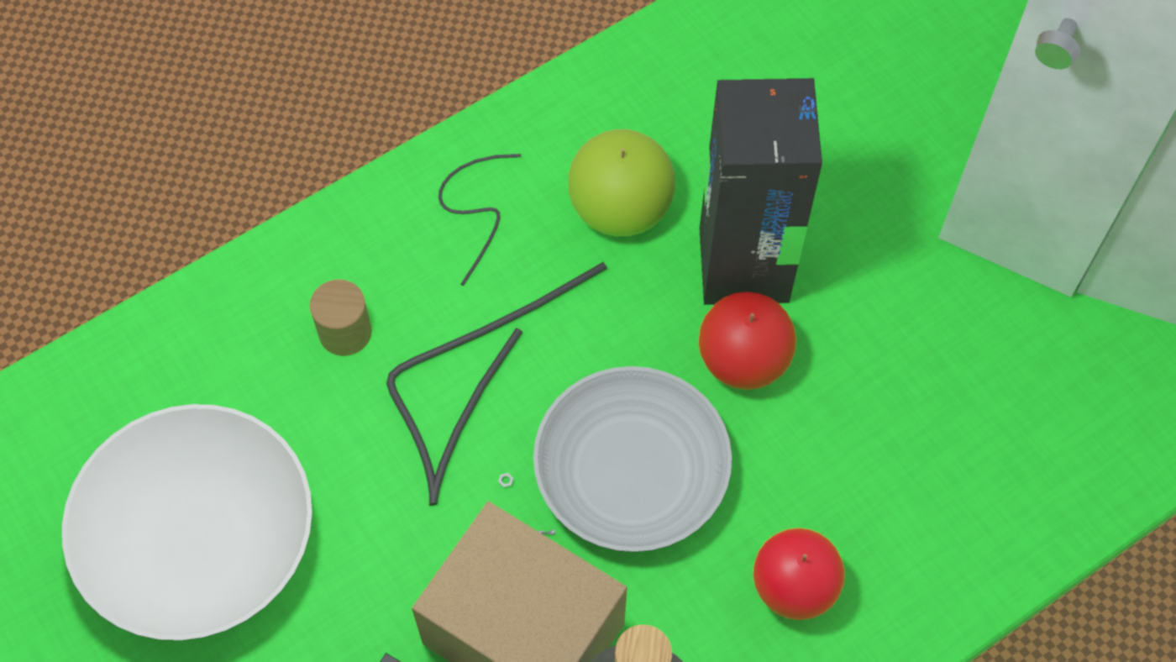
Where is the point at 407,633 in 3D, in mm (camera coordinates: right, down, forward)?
(-128, 215, 1241)

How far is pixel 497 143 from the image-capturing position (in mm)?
1418

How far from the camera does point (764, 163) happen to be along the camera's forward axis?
1.166 metres

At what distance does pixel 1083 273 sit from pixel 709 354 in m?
0.293

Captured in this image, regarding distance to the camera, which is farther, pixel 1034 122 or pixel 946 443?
pixel 946 443

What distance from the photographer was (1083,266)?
1.313 m

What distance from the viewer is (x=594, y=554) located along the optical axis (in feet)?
4.157

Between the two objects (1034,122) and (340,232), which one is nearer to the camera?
(1034,122)

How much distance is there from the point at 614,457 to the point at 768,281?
17.7 centimetres

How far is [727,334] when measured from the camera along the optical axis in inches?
50.18

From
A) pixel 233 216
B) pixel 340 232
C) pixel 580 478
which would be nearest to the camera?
pixel 580 478

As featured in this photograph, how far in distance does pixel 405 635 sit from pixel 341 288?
0.262 metres

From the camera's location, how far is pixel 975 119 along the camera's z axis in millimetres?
1429

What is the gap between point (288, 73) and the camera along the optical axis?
8.100 feet

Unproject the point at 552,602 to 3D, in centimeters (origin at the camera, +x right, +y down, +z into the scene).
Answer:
(-2.4, 18.0, 115.9)

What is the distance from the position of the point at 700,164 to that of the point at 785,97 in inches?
8.94

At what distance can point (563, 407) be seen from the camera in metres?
1.290
